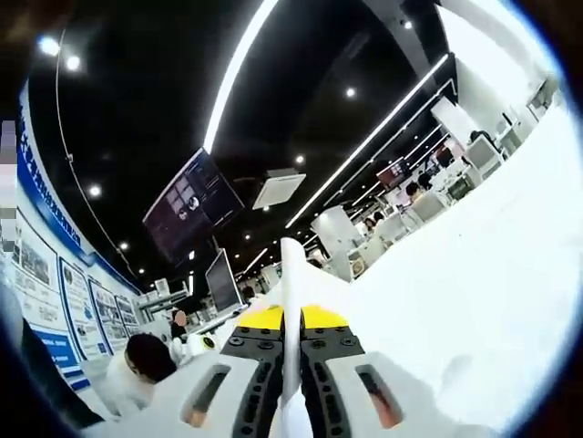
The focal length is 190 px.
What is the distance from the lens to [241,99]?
2036mm

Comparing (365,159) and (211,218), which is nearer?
(211,218)

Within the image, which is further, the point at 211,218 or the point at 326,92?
the point at 326,92

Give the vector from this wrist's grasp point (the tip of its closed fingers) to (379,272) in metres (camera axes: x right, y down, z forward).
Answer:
(0.325, 0.140, 0.537)

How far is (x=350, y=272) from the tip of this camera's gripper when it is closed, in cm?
195.1

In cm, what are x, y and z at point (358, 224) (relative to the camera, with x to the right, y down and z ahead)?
(189.4, 9.8, 523.7)

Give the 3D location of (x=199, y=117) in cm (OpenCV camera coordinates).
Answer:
(-116.0, -130.4, 194.7)

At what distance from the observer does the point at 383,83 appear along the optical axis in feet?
8.47

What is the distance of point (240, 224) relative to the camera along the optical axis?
4.61 m

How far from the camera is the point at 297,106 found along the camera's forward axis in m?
2.52

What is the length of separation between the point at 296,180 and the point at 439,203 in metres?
2.54

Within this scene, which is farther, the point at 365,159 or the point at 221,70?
the point at 365,159

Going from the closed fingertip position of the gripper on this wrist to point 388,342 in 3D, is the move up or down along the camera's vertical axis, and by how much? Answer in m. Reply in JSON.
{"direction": "down", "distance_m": 0.116}

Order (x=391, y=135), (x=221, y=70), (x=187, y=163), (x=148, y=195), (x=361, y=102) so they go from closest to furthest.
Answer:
(x=187, y=163) → (x=221, y=70) → (x=148, y=195) → (x=361, y=102) → (x=391, y=135)

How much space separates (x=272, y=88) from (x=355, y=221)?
422.1 centimetres

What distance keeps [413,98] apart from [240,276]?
6.88 m

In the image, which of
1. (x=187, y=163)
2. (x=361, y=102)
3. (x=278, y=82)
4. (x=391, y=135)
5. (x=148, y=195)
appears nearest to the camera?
(x=187, y=163)

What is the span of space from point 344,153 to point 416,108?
252.0 cm

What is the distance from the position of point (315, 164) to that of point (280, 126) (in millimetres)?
1540

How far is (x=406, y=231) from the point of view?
122.15 inches

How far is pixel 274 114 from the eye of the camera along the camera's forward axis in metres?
2.49

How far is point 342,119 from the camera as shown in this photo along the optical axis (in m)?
3.16

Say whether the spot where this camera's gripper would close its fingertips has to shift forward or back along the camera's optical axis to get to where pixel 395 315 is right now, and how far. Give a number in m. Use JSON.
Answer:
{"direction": "forward", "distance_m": 0.144}

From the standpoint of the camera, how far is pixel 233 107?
2072mm

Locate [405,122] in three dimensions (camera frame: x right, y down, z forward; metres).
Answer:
(3.064, -2.651, 3.995)

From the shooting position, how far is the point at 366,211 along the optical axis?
202.74 inches

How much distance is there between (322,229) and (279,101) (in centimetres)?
381.2
